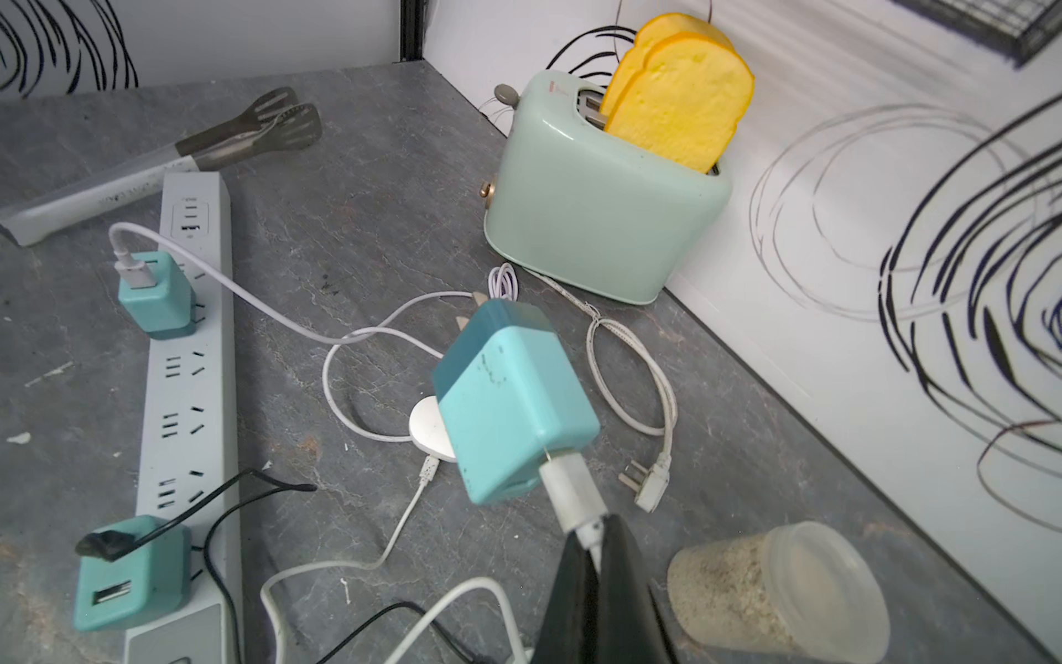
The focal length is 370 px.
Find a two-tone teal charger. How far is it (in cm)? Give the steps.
Position in the image: (514, 404)
Endpoints: (467, 324), (538, 467)
Apparent span = √((538 - 467)² + (467 - 324)²) = 160 px
Actual span ≈ 4.3 cm
Depth = focal length × actual span / apparent span = 370 × 4.3 / 160 = 9.9 cm
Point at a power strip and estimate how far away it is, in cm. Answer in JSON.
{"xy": [189, 404], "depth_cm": 23.7}
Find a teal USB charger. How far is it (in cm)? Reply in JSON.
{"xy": [134, 589], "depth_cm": 17.5}
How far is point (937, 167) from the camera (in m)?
0.326
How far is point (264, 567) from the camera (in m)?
0.230
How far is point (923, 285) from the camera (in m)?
0.356
